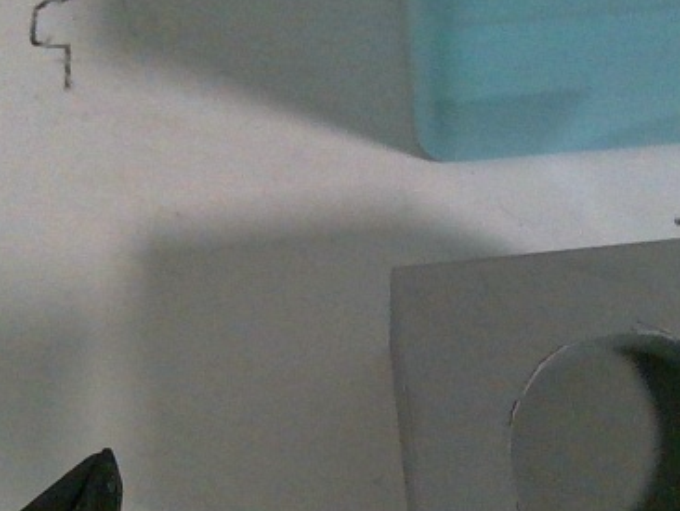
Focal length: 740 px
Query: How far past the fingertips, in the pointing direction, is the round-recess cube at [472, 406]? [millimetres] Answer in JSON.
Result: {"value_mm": 42}
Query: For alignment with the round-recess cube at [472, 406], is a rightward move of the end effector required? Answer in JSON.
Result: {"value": true}
